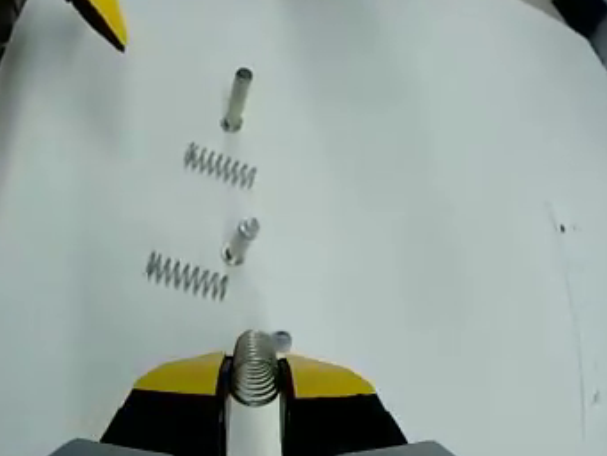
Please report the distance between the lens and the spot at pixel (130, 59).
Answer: approximately 0.270 m
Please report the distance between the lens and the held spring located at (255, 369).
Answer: approximately 0.116 m
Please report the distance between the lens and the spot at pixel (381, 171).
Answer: approximately 0.308 m
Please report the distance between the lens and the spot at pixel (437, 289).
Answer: approximately 0.289 m
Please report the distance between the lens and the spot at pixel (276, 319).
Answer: approximately 0.241 m
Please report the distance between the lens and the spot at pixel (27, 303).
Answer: approximately 0.189 m
